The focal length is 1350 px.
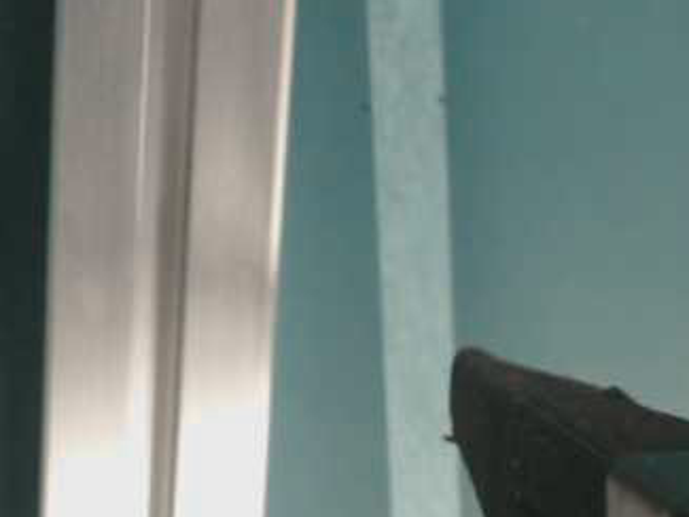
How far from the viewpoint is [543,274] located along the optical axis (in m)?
0.24

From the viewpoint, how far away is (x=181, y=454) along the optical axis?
175 mm

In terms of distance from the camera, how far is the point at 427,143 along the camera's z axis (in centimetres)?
23.6

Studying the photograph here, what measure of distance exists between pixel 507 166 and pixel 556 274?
21mm

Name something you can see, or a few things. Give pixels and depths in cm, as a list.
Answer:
- rail [162,346]: 17.6 cm

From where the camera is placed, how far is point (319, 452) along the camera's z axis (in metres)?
0.24

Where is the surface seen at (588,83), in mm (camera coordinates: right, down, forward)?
(41, -30, 237)

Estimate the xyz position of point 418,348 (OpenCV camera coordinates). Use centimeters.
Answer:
(1.3, 1.6, 24.2)

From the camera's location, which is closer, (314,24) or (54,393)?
(54,393)

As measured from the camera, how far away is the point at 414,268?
23.9cm

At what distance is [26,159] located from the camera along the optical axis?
228 mm

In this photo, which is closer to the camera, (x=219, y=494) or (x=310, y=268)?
(x=219, y=494)

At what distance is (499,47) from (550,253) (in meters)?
0.04

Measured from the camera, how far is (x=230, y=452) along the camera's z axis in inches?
6.97

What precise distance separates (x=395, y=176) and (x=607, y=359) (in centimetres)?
5.1

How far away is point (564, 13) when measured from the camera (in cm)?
23.5

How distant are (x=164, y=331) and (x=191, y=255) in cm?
1.1
